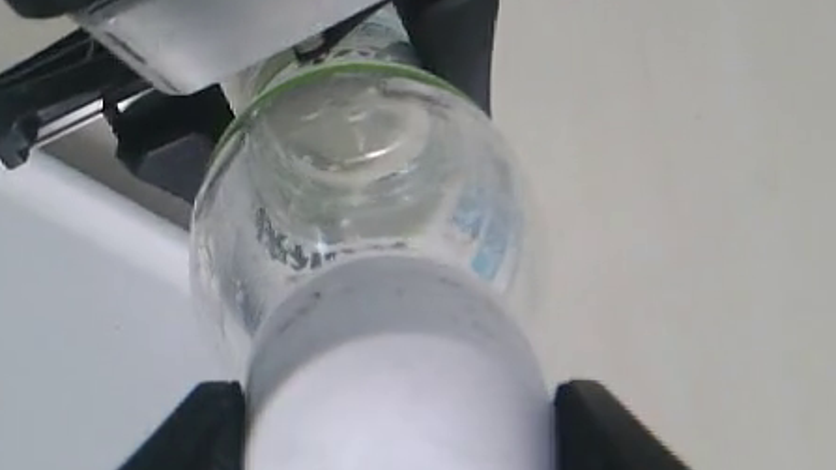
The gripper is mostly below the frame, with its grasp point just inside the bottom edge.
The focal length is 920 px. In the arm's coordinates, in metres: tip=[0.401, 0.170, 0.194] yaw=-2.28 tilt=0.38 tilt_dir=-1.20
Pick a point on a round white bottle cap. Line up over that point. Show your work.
Round white bottle cap: at (393, 457)
Where the gripper would land: (271, 273)
Gap right in the image ≈ -0.007 m, ignoring height (the point only appears right of the landing spot because of the viewpoint)
Gap up in the image ≈ 0.008 m, ignoring height (the point only appears below the landing spot because of the viewpoint)
Image right, in the arm's axes = (cos(yaw), sin(yaw)) = (cos(-2.28), sin(-2.28)) = (-0.651, -0.759)
Image up, in the arm's axes = (-sin(yaw), cos(yaw)) = (0.759, -0.651)
Move = gap right * image right + gap up * image up = -0.007 * (-0.651, -0.759) + 0.008 * (0.759, -0.651) = (0.011, 0.000) m
Target = tip + move = (0.401, 0.170) + (0.011, 0.000) = (0.412, 0.170) m
Distance to move = sqrt(0.011^2 + 0.000^2) = 0.011 m
Lined up before the move (within 0.02 m)? 0.011 < 0.02, so yes
